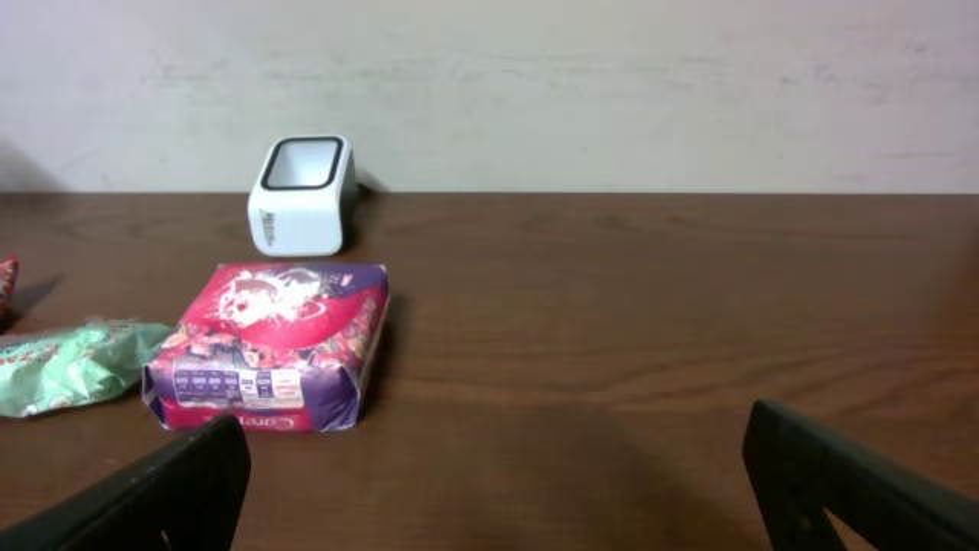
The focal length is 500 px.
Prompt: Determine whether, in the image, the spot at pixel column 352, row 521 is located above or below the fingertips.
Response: below

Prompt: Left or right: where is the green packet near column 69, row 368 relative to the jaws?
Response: left

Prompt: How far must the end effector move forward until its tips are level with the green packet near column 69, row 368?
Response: approx. 7 inches

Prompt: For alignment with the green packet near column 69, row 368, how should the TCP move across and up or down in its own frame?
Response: left 10 inches / down 4 inches

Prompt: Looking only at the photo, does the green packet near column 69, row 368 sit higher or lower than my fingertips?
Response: higher

